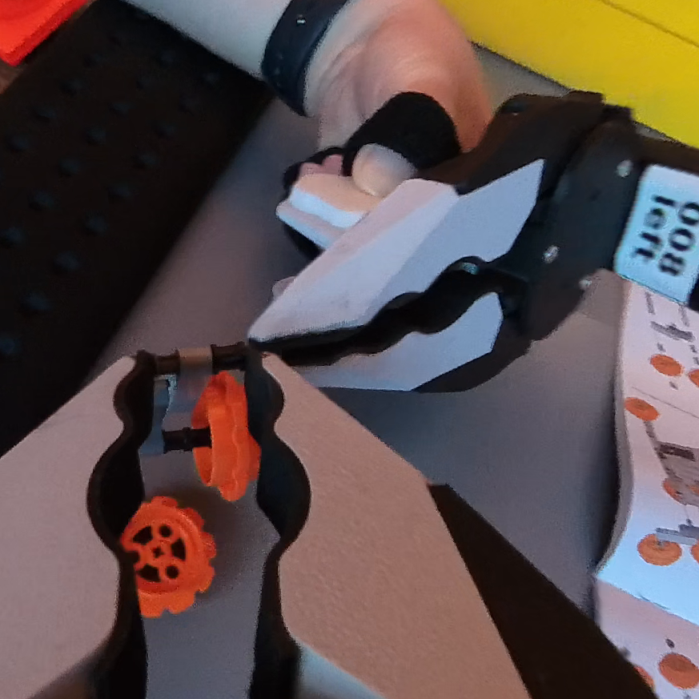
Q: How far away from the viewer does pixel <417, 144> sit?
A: 20.3 centimeters
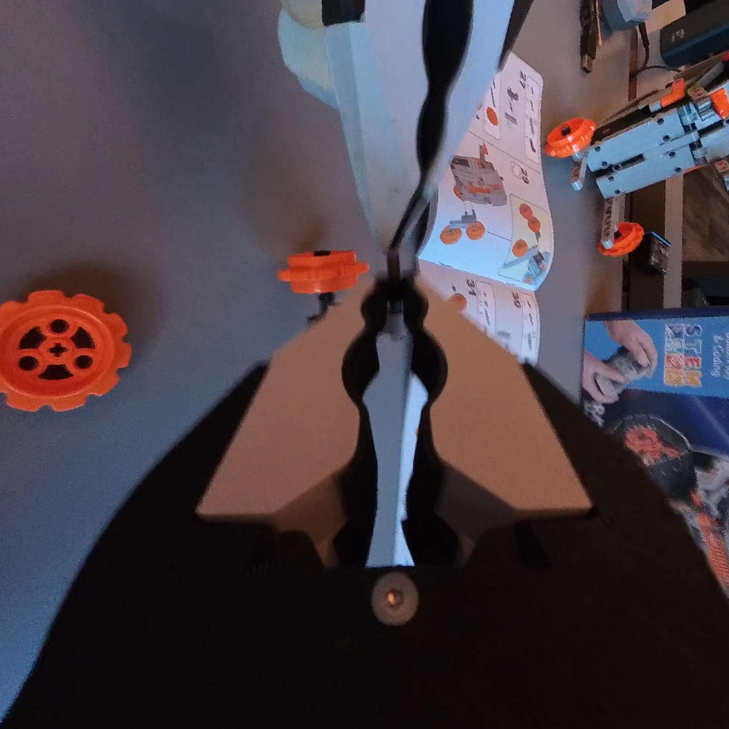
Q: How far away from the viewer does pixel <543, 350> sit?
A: 31.5 centimeters
